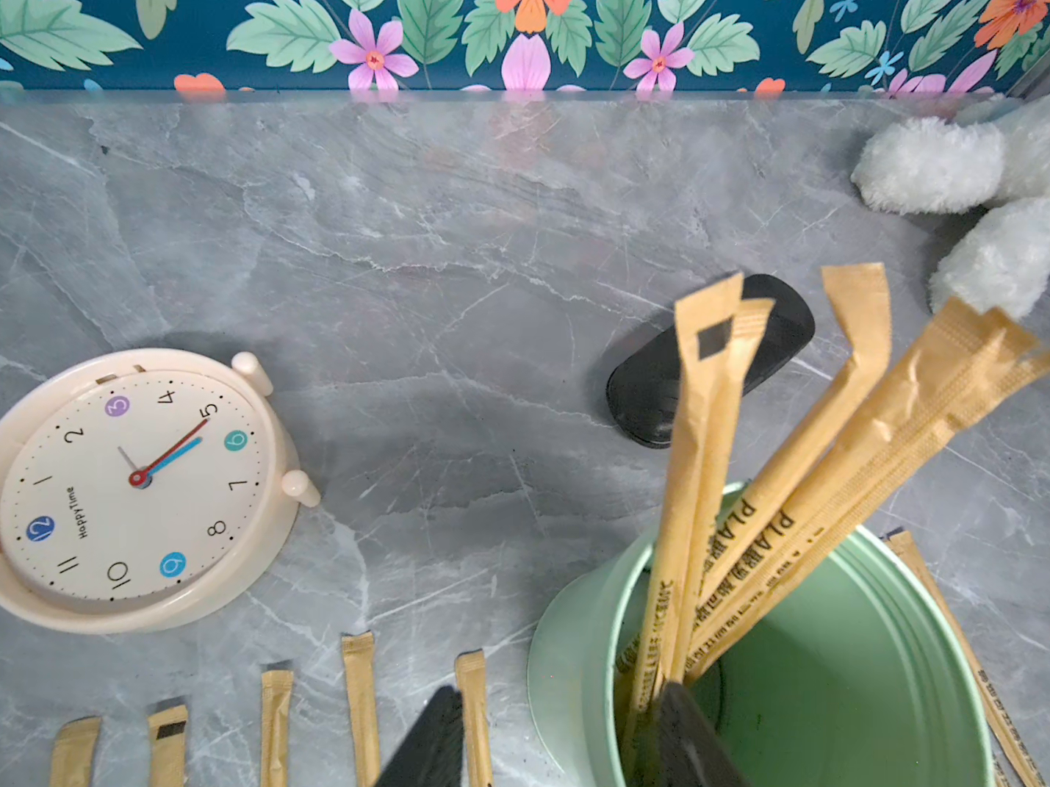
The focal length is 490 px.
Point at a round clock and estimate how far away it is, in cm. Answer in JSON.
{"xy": [137, 486], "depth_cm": 22.6}
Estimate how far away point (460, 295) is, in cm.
33.0
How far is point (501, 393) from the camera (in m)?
0.309
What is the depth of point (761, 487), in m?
0.121
